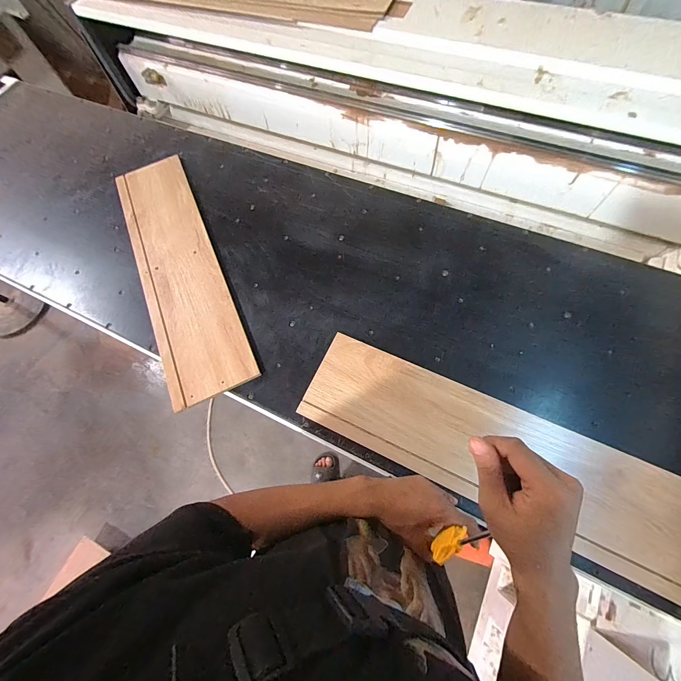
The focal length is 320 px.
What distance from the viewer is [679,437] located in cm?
53.5

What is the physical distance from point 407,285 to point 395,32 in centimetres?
70.8

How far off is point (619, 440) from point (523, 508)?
1.410 feet

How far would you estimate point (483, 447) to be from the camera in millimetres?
290

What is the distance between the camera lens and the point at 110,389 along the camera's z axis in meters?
1.610

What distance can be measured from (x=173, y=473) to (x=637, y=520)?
1527mm

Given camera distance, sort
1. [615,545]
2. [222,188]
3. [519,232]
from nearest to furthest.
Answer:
[615,545], [519,232], [222,188]

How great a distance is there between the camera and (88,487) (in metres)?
1.421

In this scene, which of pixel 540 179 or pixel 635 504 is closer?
pixel 635 504

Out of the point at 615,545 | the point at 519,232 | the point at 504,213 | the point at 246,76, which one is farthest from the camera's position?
the point at 246,76

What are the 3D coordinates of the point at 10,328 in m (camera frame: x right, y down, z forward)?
(-1.934, -0.068, 1.851)

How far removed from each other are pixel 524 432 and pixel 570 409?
0.109m

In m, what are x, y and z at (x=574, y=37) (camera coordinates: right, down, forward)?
(0.567, -0.734, 0.763)

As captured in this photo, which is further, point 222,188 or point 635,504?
point 222,188

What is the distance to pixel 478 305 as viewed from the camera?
25.34 inches

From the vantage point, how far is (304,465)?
1.420 metres

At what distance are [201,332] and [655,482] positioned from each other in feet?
2.720

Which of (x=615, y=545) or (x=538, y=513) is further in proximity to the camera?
(x=615, y=545)

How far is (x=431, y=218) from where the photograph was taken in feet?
2.404

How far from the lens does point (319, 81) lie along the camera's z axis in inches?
40.01

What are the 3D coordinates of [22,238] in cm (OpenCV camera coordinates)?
(-80.3, -25.7, 79.7)

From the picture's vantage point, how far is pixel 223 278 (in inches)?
27.63

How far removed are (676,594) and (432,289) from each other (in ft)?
1.931
